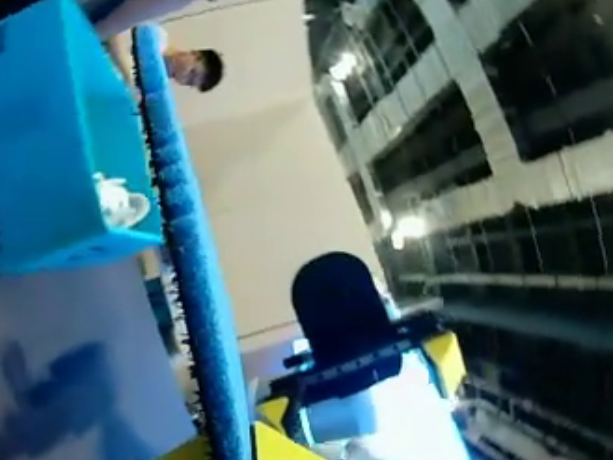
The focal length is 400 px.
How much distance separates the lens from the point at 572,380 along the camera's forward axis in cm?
414.8

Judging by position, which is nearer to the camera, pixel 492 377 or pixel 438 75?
pixel 438 75

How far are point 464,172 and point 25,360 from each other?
5.686m

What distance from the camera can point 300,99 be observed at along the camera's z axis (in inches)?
108.70

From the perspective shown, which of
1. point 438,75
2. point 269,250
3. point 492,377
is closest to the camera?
point 269,250

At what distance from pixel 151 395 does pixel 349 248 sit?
1.905 metres

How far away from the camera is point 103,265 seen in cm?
66.6

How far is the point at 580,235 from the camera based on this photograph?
3.864 m

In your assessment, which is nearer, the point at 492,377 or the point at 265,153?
the point at 265,153

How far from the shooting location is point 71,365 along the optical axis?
42.0cm

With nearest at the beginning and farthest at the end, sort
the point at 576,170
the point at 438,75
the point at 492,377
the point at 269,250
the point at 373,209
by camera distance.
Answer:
the point at 269,250 < the point at 576,170 < the point at 438,75 < the point at 492,377 < the point at 373,209

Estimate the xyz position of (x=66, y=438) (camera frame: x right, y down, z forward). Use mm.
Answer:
(-263, 231, 333)

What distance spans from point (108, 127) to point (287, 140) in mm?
2051

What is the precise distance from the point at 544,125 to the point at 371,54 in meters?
3.295

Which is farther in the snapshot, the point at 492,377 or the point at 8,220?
the point at 492,377

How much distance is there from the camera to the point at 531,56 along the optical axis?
371.9 cm

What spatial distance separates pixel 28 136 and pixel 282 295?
214.2 centimetres

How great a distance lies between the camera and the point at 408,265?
22.643 feet

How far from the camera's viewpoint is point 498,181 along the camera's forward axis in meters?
4.785

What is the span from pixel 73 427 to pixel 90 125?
0.556m

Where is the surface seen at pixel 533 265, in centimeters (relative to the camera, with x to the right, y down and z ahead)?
(305.1, 37.8, 461.8)

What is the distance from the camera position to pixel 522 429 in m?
5.053

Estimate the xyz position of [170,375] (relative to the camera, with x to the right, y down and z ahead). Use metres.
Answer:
(-0.346, 0.374, 0.924)
